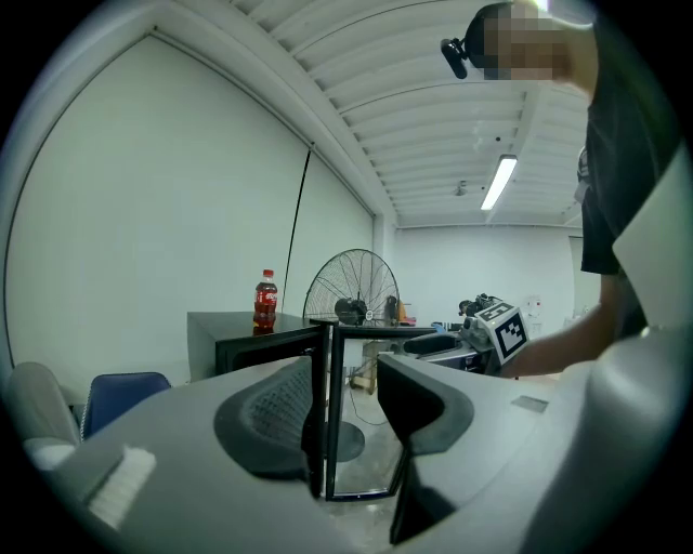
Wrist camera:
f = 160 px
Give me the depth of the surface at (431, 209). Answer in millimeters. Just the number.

2848

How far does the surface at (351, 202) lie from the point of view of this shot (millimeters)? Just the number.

2080

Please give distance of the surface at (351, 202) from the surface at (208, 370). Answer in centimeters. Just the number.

220.7

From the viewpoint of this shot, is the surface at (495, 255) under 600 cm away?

Yes.

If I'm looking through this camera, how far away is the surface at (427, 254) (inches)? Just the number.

123.2

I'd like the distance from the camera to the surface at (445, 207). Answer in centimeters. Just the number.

269.0

